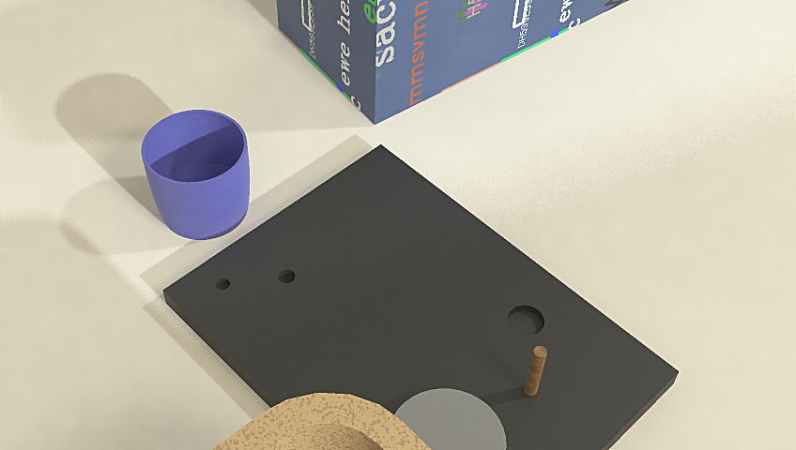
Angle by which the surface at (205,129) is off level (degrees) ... 89
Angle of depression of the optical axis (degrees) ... 50
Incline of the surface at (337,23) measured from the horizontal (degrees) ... 90
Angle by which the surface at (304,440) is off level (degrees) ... 90
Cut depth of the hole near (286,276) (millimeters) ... 4
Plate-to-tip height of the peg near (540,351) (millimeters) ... 25
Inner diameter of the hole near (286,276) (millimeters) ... 7
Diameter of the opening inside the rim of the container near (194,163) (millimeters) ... 38
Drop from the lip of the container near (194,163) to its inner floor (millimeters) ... 28
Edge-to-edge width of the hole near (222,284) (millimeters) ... 5
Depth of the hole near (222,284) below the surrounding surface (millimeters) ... 3
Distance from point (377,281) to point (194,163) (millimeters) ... 98
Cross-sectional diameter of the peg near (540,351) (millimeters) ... 5
